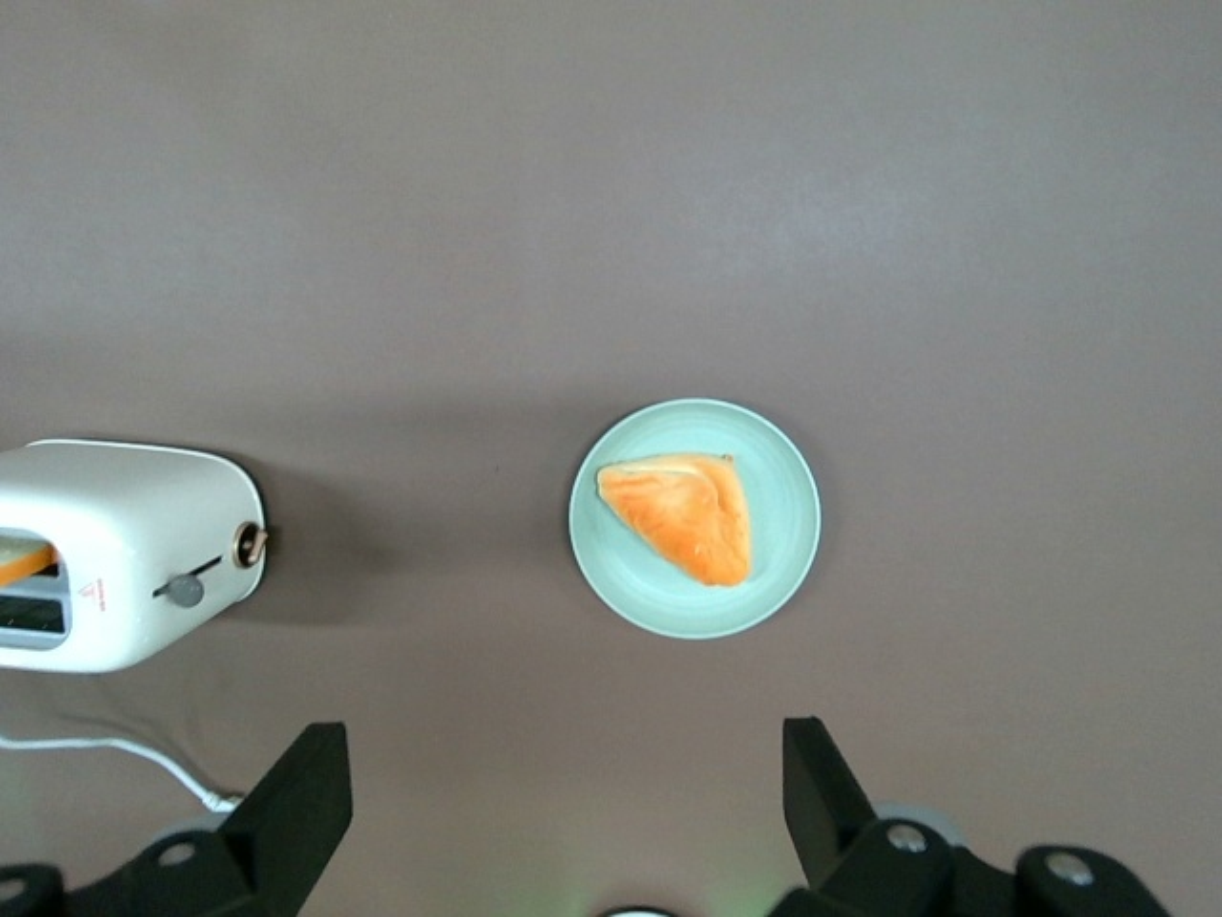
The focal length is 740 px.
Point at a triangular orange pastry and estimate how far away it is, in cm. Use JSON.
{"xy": [682, 512], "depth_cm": 56.2}
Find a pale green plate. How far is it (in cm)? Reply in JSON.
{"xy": [776, 470], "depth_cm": 58.1}
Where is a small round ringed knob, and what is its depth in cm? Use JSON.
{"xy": [245, 545], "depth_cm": 59.8}
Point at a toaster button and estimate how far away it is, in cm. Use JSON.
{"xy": [186, 593], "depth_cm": 50.4}
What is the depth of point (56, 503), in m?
0.488
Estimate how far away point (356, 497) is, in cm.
63.0
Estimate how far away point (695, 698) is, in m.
0.641
